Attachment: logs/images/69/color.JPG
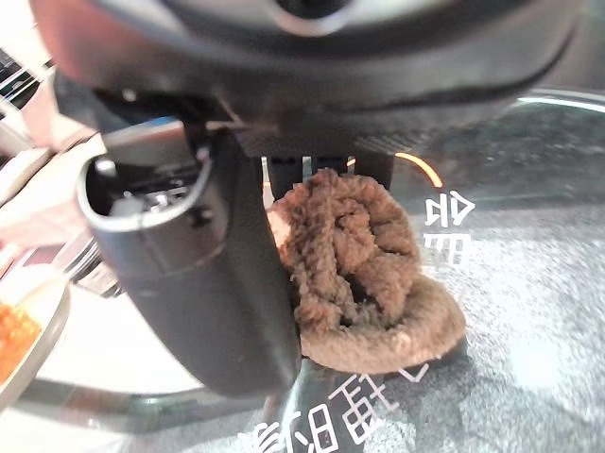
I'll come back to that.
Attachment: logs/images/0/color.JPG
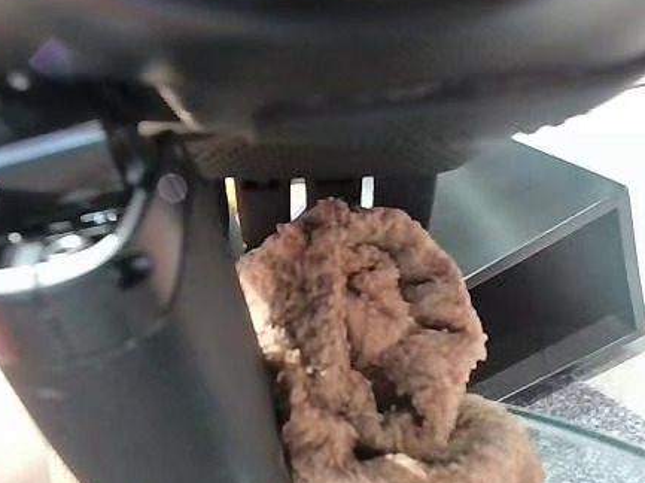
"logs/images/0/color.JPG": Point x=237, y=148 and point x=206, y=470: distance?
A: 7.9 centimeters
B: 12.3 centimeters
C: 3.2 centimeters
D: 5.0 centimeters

D

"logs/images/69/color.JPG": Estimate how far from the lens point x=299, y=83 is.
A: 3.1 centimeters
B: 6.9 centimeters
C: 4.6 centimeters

C

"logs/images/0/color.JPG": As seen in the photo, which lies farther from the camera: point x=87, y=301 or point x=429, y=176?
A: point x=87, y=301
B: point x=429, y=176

B

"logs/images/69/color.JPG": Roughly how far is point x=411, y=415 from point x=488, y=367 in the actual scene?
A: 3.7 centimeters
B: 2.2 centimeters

A

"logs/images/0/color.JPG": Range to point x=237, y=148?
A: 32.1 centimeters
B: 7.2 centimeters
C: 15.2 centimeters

B

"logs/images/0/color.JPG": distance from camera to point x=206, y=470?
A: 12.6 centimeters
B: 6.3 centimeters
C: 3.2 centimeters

B

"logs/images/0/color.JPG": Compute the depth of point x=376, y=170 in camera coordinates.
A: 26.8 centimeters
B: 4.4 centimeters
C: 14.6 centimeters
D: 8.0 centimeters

D

